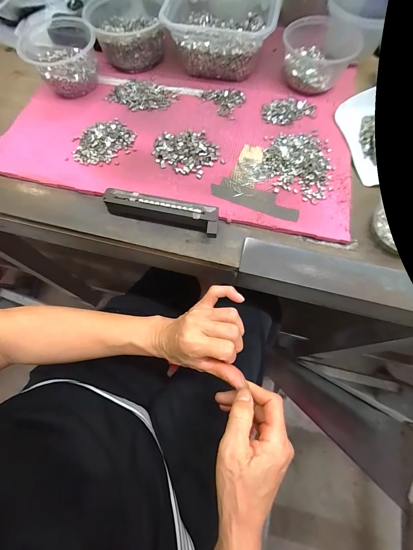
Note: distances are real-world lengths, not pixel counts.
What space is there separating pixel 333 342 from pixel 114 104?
0.707m

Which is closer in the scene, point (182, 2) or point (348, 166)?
point (348, 166)

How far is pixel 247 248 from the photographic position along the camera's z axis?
0.320m

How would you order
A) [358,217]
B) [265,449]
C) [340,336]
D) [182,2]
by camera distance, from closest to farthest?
[265,449], [358,217], [182,2], [340,336]

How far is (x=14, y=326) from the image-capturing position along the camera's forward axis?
294 millimetres

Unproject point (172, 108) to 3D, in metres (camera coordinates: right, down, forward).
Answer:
(-0.055, -0.270, 0.404)

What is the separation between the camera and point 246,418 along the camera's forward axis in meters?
0.233

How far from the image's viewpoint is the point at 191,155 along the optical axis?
0.362 m

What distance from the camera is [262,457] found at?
220 millimetres

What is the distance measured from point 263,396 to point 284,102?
1.424 ft

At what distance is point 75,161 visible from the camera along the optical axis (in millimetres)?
366

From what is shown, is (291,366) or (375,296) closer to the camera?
(375,296)

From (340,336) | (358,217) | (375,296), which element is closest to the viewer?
(375,296)

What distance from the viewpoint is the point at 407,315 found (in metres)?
0.301

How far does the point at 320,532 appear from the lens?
75.5 cm

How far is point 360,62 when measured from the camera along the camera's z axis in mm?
437

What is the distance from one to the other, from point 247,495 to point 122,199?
0.337 metres

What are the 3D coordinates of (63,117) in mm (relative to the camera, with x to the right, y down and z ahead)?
(-230, -254, 401)

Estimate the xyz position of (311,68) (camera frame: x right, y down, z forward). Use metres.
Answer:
(0.162, -0.320, 0.386)

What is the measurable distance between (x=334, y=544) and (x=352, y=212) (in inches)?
39.14

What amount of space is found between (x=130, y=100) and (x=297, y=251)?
360mm

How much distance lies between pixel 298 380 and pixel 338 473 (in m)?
0.466

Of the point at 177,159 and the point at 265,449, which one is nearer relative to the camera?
the point at 265,449
